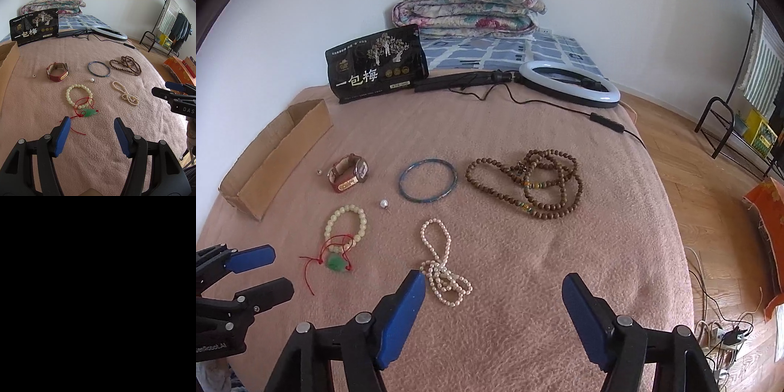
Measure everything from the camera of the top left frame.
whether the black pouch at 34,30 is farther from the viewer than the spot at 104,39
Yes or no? no
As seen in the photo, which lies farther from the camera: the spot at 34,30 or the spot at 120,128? the spot at 34,30
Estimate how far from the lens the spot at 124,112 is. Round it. 8 inches
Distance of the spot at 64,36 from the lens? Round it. 14 inches
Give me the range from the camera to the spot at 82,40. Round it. 14 inches
